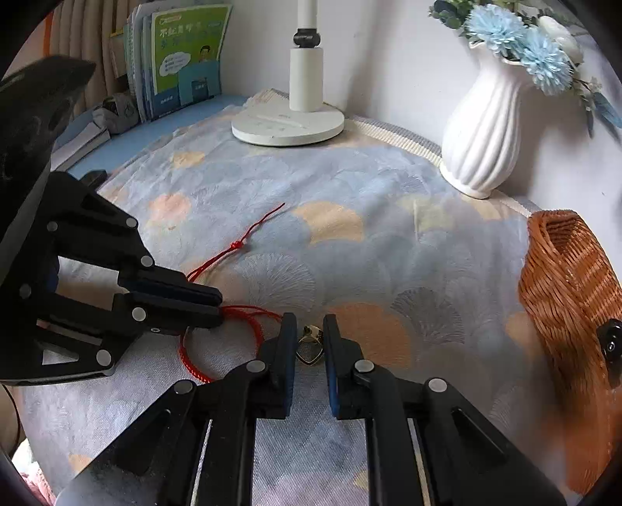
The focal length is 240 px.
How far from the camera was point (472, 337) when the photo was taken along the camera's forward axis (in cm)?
12.8

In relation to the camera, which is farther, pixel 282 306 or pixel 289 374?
pixel 282 306

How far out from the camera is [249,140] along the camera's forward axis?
260 mm

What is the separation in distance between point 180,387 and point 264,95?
17.65 inches

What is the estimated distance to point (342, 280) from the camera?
0.503 ft

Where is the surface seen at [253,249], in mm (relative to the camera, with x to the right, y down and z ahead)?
(-39, -7, 165)

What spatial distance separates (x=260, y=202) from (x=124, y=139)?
1.325 feet

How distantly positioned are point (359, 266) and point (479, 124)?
0.19 meters

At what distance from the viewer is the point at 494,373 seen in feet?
0.36

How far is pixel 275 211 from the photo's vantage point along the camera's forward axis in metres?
0.19

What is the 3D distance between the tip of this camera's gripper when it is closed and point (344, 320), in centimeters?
2.0

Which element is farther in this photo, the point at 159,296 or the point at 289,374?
the point at 159,296

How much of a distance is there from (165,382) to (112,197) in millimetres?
229

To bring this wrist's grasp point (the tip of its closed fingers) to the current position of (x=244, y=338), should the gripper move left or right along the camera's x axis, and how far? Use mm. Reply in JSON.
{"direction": "left", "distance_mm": 38}

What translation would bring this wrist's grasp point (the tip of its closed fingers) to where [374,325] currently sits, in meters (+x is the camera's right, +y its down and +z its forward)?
(0.038, 0.003, 0.005)

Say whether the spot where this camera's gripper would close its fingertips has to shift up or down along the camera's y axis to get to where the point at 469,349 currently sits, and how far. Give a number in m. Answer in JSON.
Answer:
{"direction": "down", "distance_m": 0.023}

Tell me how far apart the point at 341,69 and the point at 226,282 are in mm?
375

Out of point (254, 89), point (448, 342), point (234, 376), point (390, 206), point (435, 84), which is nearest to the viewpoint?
point (234, 376)

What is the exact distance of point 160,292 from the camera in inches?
4.15

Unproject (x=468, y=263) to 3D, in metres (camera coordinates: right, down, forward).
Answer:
(0.131, 0.004, 0.166)

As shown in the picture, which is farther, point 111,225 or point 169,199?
point 169,199

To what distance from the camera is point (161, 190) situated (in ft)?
0.68

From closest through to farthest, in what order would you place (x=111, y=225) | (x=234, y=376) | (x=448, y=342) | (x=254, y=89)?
1. (x=234, y=376)
2. (x=111, y=225)
3. (x=448, y=342)
4. (x=254, y=89)

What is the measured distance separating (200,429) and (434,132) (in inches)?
15.68

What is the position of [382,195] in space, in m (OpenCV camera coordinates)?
(0.068, -0.059, 0.210)

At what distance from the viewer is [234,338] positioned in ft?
0.41

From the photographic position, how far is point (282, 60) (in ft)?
1.11
